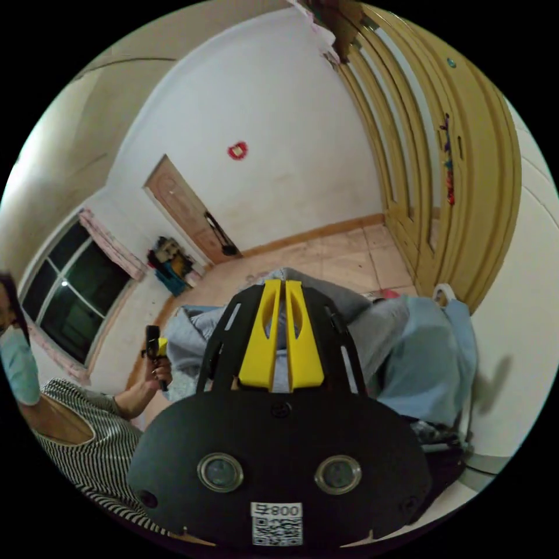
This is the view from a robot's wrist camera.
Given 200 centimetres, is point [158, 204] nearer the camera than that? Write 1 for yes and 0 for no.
0
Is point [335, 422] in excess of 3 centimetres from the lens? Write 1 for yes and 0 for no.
1
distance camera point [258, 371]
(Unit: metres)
0.063 metres
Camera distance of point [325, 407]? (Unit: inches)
1.8 inches
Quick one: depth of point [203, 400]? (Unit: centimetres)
4.5 centimetres
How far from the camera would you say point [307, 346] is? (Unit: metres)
0.074 metres
